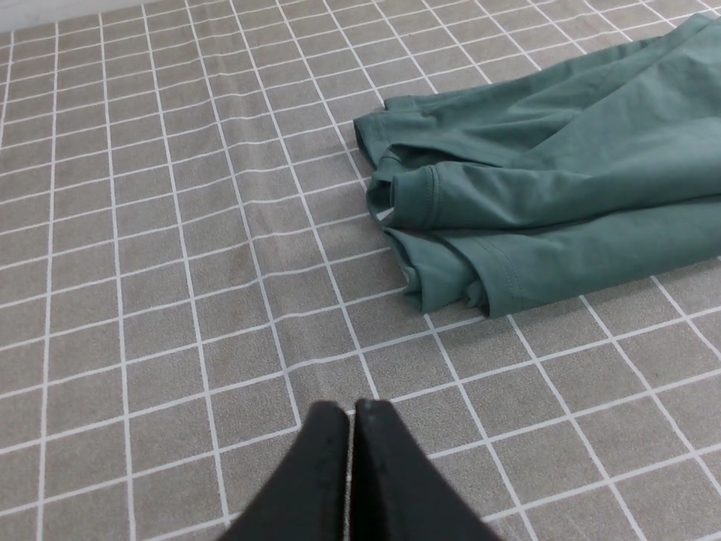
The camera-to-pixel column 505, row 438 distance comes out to 36.2 cm.
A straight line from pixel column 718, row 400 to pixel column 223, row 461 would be 26.7 cm long.
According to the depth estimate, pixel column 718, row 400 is 37.0 cm from the camera.
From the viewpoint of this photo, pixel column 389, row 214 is 44.8 cm away.
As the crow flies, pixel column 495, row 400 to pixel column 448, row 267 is 8.1 cm.
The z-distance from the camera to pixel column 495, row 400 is 37.9 cm.
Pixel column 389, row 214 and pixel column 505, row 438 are 16.3 cm apart.
